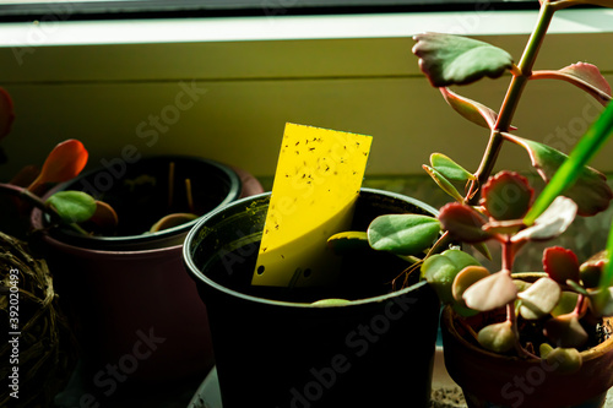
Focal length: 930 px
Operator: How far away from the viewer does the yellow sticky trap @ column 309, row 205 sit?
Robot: 50.4 centimetres
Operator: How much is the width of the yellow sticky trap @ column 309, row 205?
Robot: 4.5 centimetres
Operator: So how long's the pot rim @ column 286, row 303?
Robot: 12.3 centimetres
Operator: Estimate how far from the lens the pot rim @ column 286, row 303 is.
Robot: 44.0 centimetres
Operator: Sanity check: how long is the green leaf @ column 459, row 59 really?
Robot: 4.6 centimetres
